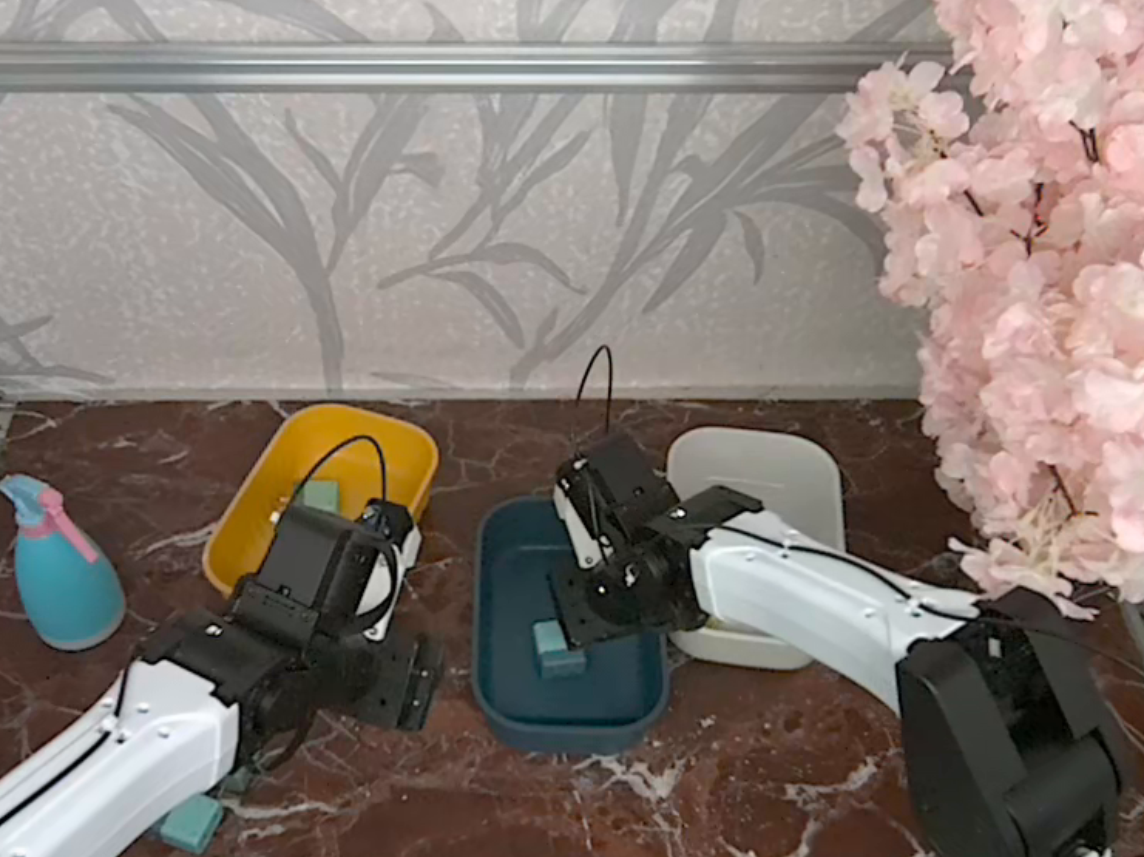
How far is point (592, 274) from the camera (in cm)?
116.1
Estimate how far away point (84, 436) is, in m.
1.206
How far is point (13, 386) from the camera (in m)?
1.254
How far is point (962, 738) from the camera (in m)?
0.541
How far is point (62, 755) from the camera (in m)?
0.524
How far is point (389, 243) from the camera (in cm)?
112.6
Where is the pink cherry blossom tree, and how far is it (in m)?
(1141, 261), 0.541 m
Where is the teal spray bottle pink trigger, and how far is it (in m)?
(74, 602), 1.006 m
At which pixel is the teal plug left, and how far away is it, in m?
(195, 823), 0.904 m
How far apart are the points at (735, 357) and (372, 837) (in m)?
0.654
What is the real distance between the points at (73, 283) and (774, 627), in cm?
81.7
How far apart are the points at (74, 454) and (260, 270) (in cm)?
27.5
